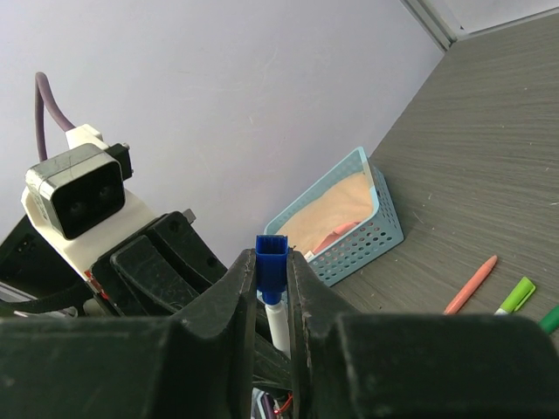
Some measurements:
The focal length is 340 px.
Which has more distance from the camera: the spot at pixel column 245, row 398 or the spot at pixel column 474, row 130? It would be the spot at pixel column 474, row 130.
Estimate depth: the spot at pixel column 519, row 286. I'd say 0.36 m.
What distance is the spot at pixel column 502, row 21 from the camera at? Close to 0.67 m.
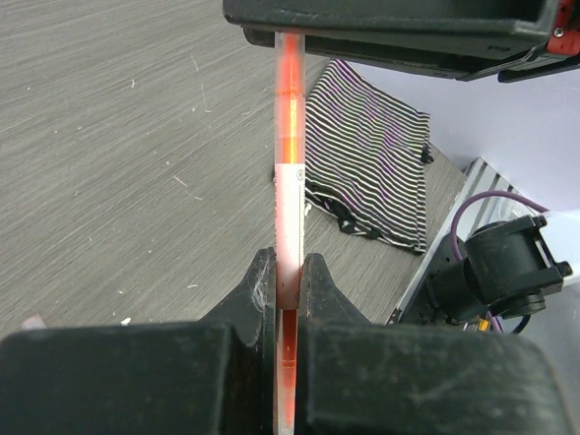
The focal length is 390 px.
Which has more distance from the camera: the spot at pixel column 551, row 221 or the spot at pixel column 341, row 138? It would be the spot at pixel column 341, row 138.
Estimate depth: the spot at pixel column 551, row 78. I'd say 0.54 m.
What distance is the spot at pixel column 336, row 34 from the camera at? Close to 0.10 m.
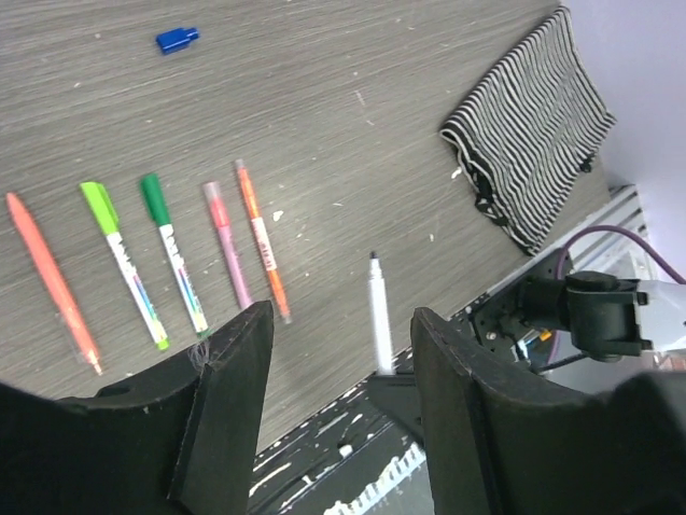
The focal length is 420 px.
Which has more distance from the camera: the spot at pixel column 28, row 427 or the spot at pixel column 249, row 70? It would be the spot at pixel column 249, row 70.
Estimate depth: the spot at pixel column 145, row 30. I'd say 0.34 m.
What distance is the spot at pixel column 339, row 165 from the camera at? Close to 0.42 m.
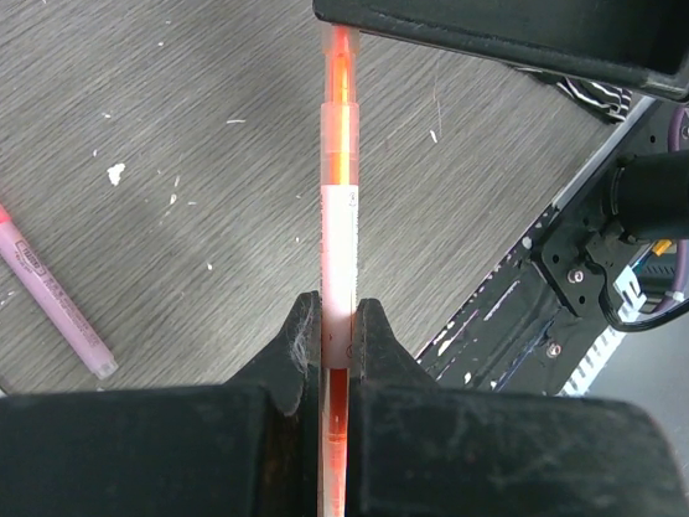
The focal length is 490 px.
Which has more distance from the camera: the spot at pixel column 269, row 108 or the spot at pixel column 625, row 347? It would be the spot at pixel column 625, row 347.
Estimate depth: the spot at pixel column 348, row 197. I'd say 0.12 m.
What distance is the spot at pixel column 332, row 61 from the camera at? Close to 0.12 m.
